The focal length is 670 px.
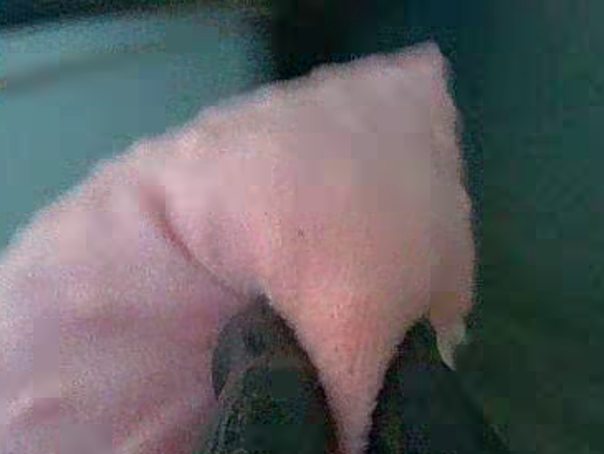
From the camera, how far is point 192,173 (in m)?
0.116

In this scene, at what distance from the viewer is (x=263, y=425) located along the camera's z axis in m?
0.066

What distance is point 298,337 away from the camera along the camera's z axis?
8.0 cm

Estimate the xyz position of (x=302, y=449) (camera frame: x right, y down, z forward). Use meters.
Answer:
(0.000, 0.022, 0.064)

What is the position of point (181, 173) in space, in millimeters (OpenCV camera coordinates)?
(-21, -9, 118)

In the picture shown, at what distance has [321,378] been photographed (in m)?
0.075

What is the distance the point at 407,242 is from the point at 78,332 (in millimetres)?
53

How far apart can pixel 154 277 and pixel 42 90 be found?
1.040 feet

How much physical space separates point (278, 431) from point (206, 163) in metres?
0.060

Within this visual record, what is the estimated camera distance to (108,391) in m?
0.098

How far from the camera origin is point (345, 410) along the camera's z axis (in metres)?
0.073

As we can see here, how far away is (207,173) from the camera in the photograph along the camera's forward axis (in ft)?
0.370

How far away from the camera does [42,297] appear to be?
0.109 meters

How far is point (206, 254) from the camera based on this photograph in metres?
0.106

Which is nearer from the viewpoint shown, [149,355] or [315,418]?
[315,418]

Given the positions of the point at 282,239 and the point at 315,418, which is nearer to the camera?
the point at 315,418

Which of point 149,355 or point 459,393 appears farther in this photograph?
point 149,355

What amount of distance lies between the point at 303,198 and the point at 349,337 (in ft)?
0.081

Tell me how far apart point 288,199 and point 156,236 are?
0.029 m

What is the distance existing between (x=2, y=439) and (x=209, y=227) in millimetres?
43

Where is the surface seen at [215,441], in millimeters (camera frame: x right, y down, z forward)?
(-9, 22, 66)
